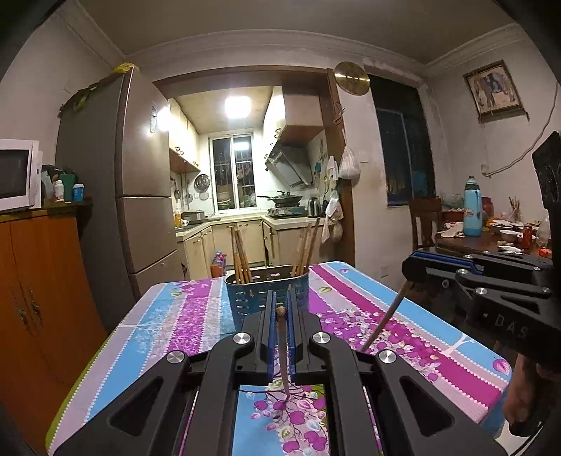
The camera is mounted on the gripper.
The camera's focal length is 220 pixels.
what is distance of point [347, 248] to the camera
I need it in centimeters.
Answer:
The camera is 173.2 cm from point [347, 248].
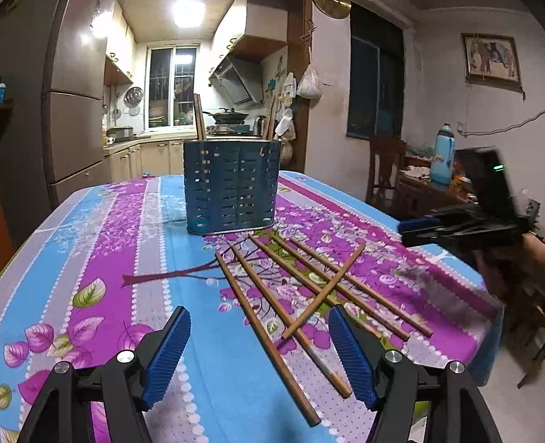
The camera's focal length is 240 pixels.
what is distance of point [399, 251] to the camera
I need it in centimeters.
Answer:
The camera is 35.6 cm from point [399, 251].
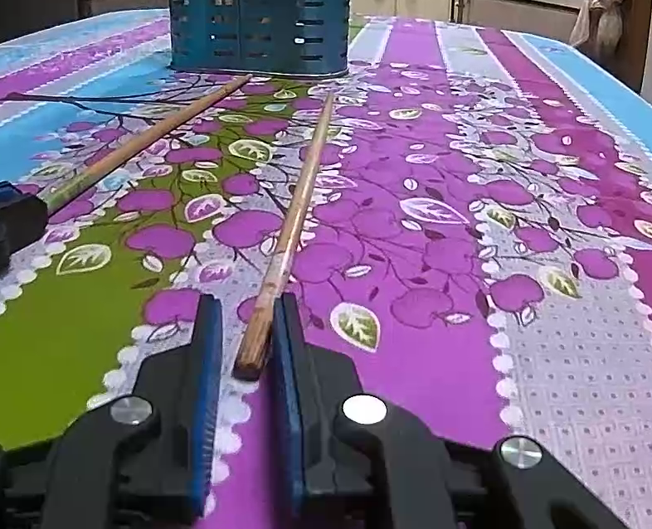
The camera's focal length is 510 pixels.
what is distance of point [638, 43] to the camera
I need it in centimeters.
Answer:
The camera is 121.3 cm from point [638, 43].
